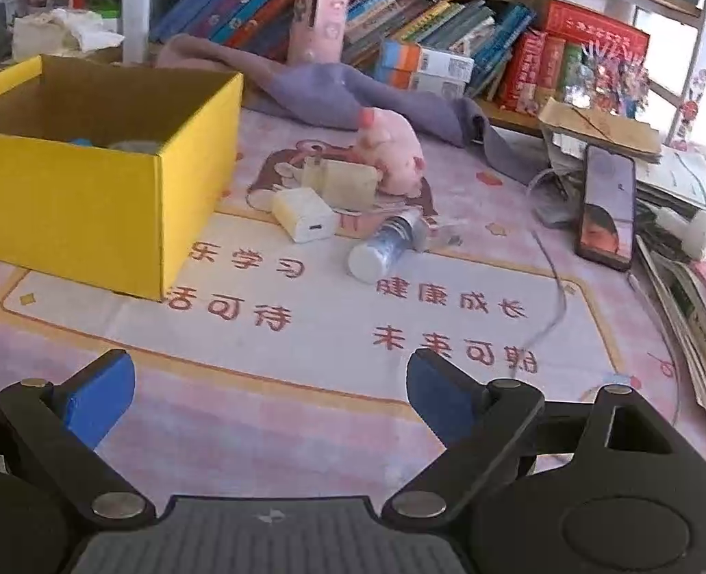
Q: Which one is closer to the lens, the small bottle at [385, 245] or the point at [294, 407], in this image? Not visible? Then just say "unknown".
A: point at [294, 407]
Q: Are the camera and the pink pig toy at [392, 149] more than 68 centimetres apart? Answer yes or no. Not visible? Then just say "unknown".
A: No
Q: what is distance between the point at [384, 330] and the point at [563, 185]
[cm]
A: 42.9
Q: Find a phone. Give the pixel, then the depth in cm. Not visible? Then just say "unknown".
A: [607, 207], 55.1 centimetres
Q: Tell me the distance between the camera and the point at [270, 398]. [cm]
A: 31.2
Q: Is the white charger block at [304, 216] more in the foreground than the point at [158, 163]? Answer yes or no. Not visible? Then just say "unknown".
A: No
